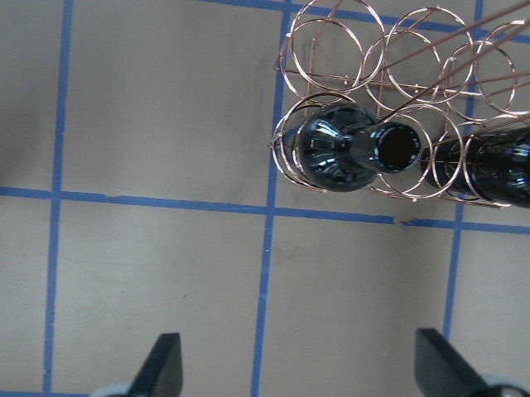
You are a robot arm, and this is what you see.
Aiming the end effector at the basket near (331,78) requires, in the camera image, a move up.
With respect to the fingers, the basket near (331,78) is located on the right.
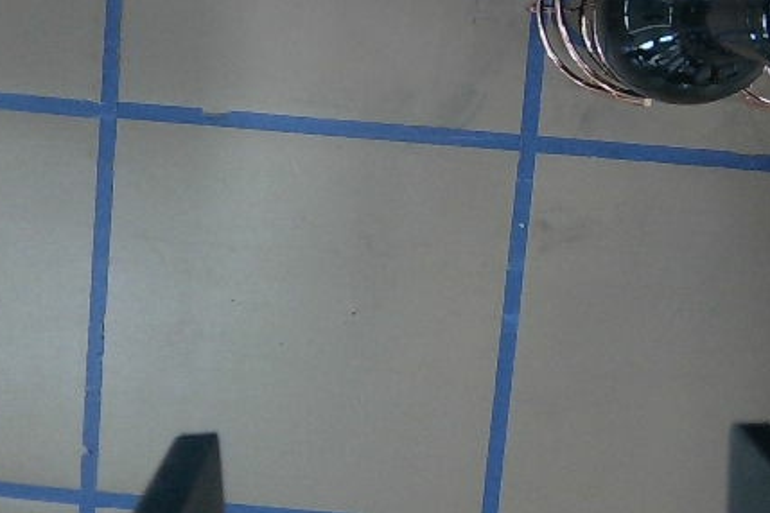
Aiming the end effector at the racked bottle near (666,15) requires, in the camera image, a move up.
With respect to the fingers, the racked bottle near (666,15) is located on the right.
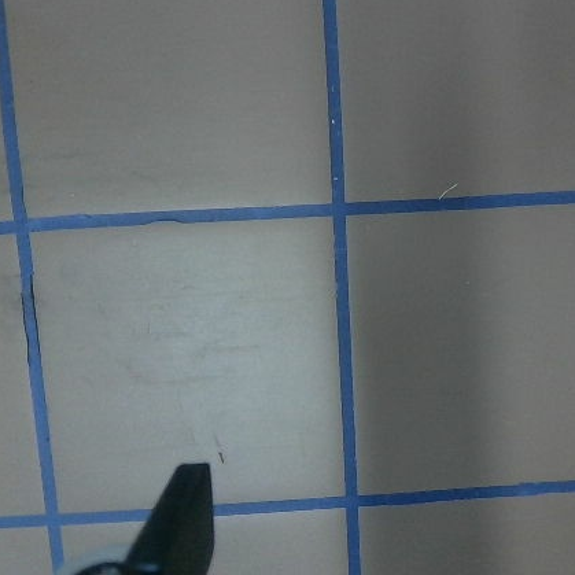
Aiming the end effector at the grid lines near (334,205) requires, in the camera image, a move up.
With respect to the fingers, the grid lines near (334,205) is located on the left.
